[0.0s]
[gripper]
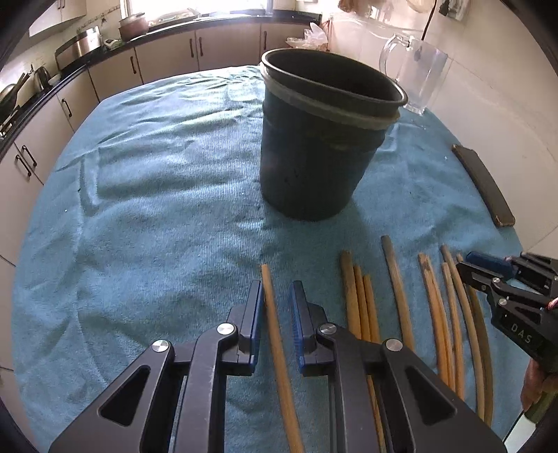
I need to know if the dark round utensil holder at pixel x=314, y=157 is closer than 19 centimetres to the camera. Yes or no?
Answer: Yes.
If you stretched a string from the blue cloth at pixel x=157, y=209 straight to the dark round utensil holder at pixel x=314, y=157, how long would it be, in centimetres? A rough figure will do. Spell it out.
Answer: Thirteen centimetres.
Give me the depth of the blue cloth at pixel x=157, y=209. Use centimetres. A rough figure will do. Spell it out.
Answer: Fifteen centimetres.
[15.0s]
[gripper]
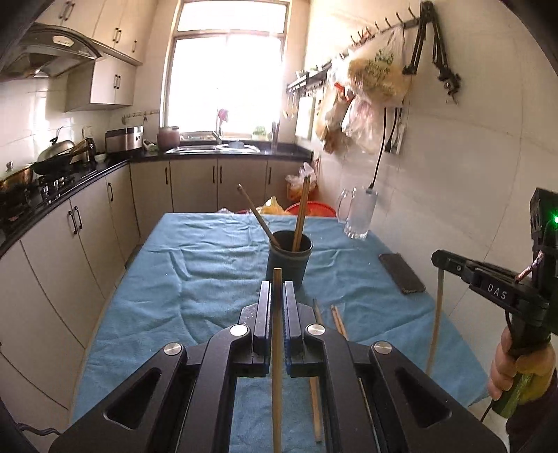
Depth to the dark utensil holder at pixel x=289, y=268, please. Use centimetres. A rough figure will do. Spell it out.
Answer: Thirty-eight centimetres.
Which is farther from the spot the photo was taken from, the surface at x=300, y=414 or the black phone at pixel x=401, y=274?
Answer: The black phone at pixel x=401, y=274.
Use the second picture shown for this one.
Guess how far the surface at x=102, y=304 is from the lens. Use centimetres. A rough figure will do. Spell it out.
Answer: Ninety-four centimetres.
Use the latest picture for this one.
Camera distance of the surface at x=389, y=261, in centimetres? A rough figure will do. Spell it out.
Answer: Fifty-three centimetres.
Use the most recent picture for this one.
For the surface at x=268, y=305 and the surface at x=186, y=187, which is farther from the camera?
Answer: The surface at x=186, y=187.
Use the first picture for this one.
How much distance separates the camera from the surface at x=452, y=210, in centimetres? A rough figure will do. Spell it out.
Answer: Eighteen centimetres.
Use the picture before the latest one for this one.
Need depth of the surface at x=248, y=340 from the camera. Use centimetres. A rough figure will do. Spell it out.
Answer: Seven centimetres.
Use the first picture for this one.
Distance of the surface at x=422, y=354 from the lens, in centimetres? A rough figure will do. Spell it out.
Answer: Eleven centimetres.
